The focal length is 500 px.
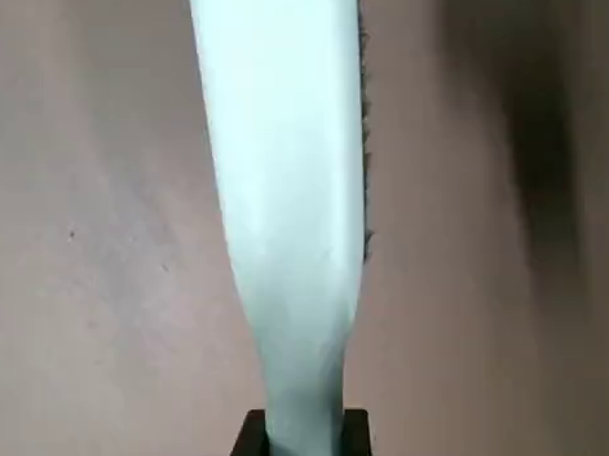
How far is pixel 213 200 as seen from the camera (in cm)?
30.3

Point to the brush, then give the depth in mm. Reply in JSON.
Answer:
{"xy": [285, 178], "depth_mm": 101}

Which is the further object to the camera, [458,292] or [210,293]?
[210,293]

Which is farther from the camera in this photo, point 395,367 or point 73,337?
point 73,337

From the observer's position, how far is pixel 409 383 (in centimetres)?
32.2

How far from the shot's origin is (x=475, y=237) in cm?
28.7

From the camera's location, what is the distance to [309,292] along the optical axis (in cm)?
10.9

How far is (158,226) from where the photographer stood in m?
0.314

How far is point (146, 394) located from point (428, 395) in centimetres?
19.7

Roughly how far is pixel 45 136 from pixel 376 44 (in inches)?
7.82

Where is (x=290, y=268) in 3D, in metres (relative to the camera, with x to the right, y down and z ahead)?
(-0.003, 0.009, 0.107)

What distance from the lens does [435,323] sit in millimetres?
307

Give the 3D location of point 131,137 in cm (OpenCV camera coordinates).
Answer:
(-10.0, -5.2, 29.9)

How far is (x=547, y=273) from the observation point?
28.7cm

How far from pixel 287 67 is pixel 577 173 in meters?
0.233

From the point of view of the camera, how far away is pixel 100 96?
11.60 inches

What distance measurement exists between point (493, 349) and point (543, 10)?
0.195 meters

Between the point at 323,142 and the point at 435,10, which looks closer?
the point at 323,142
